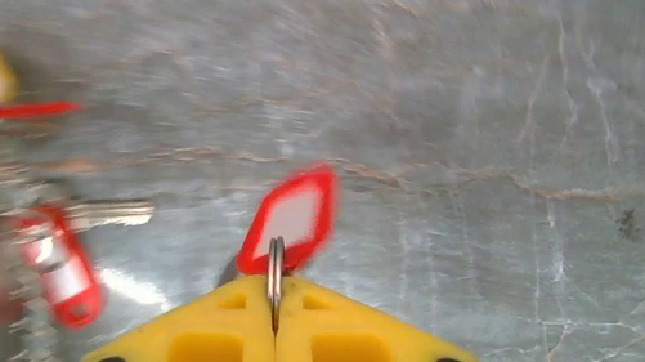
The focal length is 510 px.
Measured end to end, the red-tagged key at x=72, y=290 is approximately 1.8 inches.
